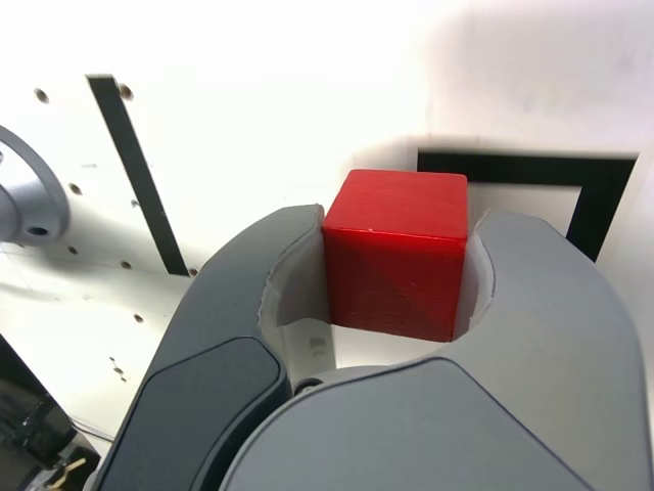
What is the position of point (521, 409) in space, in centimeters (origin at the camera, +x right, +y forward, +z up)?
(2.7, 5.4, -2.2)

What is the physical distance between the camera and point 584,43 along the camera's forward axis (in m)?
0.160

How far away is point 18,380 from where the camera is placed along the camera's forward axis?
1115mm

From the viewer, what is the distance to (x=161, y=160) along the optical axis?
0.826 ft

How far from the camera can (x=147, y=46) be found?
8.27 inches

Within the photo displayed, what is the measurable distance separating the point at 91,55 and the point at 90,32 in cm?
1.3

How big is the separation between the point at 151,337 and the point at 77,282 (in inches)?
3.25

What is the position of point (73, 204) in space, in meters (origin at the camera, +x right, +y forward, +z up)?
(-0.189, 0.298, 0.032)

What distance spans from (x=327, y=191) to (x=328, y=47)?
0.077 m

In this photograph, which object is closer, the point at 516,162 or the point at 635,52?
the point at 635,52

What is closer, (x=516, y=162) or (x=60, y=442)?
(x=516, y=162)

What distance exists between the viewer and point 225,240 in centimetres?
27.8

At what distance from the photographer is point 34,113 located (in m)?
0.257

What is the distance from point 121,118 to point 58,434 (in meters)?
1.420

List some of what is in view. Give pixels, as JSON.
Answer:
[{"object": "red cube", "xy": [395, 254]}]

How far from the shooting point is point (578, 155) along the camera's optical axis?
0.606 ft

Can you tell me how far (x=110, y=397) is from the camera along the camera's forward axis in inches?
19.29

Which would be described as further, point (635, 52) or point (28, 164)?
point (28, 164)
